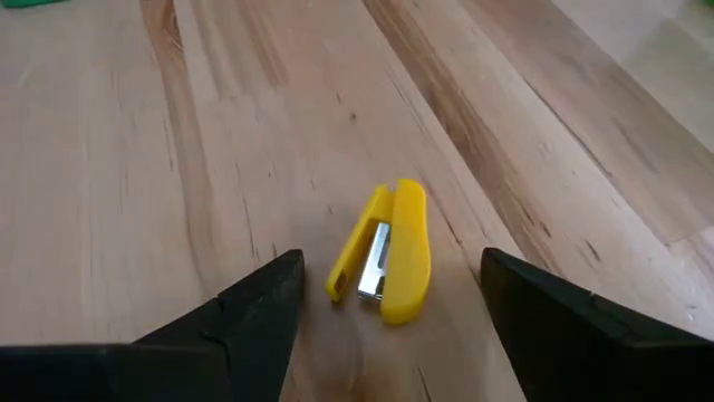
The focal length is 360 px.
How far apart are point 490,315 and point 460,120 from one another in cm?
7.4

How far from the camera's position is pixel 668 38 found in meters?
0.162

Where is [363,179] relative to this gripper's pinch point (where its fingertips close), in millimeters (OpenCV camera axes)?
(-11, -27, 18)

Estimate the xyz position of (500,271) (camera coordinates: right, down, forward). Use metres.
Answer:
(0.035, 0.018, 0.093)

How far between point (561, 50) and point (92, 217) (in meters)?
0.197

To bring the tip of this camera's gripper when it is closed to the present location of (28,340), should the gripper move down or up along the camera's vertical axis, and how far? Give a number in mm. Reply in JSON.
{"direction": "down", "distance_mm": 21}

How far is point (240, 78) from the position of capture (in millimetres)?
152

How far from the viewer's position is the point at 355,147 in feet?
0.440

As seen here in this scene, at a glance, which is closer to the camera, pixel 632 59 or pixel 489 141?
pixel 489 141

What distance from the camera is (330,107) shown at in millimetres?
144

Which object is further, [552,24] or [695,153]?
[552,24]

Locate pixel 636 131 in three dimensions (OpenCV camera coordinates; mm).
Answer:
(103, -27, 137)

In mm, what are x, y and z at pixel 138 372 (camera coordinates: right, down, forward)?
(-25, 19, 39)

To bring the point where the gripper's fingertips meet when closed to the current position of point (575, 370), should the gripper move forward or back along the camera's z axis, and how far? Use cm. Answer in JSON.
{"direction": "back", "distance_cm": 4.2}

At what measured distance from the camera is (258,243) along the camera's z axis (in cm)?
11.6

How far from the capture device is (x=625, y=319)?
6.4 centimetres

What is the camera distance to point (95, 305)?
107mm

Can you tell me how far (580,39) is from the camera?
0.534ft

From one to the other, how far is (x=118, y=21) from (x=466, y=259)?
7.58 inches

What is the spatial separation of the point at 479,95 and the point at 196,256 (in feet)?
0.396

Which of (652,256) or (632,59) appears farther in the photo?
(632,59)

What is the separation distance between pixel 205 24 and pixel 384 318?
159 mm

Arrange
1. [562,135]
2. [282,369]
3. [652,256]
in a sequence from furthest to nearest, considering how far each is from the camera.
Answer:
[562,135]
[652,256]
[282,369]

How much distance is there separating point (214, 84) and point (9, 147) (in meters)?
0.079

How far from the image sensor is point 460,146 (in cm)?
13.4

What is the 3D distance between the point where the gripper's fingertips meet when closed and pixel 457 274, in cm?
1.8

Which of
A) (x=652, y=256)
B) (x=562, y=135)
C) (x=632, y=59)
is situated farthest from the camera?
(x=632, y=59)
